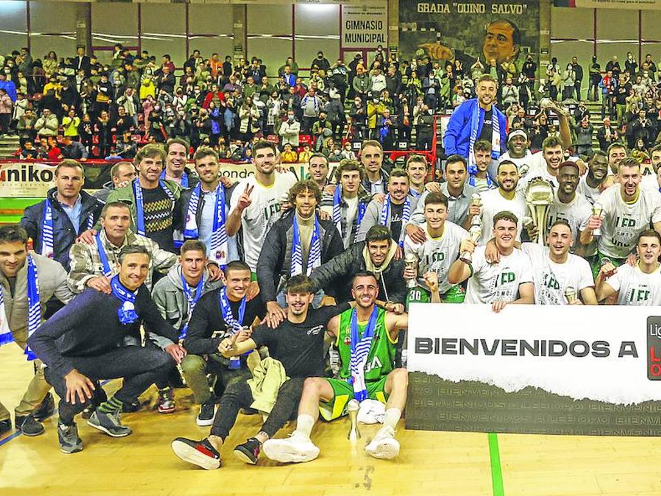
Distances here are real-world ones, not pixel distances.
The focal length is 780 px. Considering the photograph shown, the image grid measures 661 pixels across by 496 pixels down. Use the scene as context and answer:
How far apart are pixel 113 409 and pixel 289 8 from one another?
1004 inches

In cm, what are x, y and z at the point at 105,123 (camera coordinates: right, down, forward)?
(-603, -335, 2121)

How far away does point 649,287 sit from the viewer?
662 centimetres

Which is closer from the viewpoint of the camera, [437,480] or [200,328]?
[437,480]

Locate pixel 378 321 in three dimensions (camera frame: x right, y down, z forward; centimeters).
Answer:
(39, 60, 635)

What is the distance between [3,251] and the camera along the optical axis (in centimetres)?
596

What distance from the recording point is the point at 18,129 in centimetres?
2187

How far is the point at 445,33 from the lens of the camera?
2841 centimetres

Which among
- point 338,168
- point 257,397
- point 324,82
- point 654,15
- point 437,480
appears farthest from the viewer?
point 654,15

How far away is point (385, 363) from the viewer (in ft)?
20.9

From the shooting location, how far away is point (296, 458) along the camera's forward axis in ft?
17.9

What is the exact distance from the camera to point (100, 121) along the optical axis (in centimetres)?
2127

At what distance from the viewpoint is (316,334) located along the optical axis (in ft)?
20.6

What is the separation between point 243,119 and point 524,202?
1505cm

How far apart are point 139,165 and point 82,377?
2505 mm

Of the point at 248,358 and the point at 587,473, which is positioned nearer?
the point at 587,473

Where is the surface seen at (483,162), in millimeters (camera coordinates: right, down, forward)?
(1673, -938, 8477)

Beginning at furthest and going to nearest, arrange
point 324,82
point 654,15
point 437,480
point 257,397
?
point 654,15
point 324,82
point 257,397
point 437,480

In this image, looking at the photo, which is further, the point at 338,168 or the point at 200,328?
the point at 338,168

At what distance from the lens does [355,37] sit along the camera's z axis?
95.4 feet

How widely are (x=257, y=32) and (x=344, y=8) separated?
340 cm

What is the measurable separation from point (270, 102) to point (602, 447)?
1797 cm

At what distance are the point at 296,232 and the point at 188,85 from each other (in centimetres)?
1804
